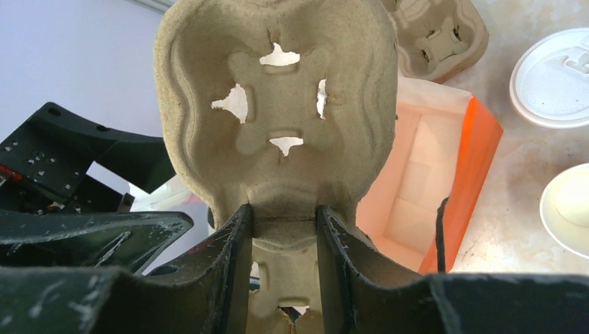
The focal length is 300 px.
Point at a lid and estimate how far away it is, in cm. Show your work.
Location: (549, 83)
Opposite edges: (549, 36), (549, 126)
Span in the image = 126 − 36 = 90 px
Physical span ≈ 8.4 cm
Distance = focal length × physical span / span in the image = 300 × 8.4 / 90 = 28.0 cm
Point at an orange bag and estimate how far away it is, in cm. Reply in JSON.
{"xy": [449, 131], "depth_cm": 44.2}
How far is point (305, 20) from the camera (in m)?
0.13
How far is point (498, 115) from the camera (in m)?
0.40
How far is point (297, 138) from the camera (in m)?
0.17
